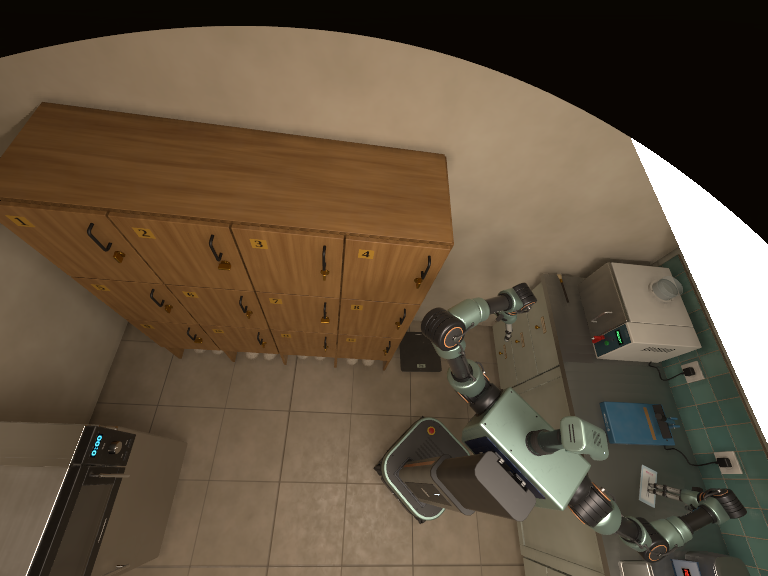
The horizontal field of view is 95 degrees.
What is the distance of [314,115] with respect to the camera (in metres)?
1.186

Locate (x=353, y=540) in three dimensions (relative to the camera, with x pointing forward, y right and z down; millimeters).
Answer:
(2021, -174, 1439)

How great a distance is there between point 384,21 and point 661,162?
0.388 ft

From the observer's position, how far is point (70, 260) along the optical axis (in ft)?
4.046

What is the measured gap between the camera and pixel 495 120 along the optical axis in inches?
46.78

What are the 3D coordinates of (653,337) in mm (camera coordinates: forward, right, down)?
(1582, 1202, 221)

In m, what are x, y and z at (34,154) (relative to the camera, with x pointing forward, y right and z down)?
(1.061, -1.046, -0.399)

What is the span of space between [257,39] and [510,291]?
1018 mm

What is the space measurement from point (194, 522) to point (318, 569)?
730mm

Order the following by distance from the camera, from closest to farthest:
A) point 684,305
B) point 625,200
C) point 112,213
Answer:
point 112,213, point 625,200, point 684,305

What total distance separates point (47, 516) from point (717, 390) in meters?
2.481

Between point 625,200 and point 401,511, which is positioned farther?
point 401,511

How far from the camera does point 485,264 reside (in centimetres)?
198.7

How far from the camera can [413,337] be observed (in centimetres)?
262.3

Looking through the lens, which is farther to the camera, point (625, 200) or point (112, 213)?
point (625, 200)

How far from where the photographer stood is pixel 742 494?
142.1 cm

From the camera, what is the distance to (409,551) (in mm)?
2033

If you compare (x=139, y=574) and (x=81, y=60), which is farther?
(x=139, y=574)

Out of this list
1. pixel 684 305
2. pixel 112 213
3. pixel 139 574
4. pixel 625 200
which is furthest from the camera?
pixel 139 574

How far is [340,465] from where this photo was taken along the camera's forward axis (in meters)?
2.187

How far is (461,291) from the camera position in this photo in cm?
227.9

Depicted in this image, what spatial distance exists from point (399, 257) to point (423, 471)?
0.922 meters

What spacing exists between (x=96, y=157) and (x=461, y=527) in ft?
8.205
